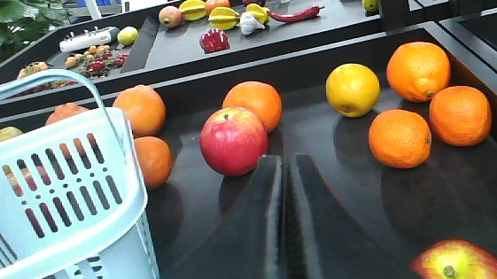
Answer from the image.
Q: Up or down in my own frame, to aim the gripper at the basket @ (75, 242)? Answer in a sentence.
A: In the gripper's own frame, the vertical direction toward the basket @ (75, 242) is down.
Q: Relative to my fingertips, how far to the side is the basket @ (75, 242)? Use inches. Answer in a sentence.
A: The left-right offset of the basket @ (75, 242) with respect to the end effector is 5.9 in left.
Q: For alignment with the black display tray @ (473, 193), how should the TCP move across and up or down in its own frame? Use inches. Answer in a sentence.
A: In the gripper frame, pointing the fingers straight at the black display tray @ (473, 193) calls for a shift of 8.4 in right and 8.8 in down.
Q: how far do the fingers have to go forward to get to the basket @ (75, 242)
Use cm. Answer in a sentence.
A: The along-axis distance from the fingertips to the basket @ (75, 242) works out to 16.0 cm.
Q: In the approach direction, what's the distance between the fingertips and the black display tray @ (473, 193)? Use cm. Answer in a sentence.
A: Projected onto the approach axis, the distance from the fingertips to the black display tray @ (473, 193) comes to 30.4 cm.
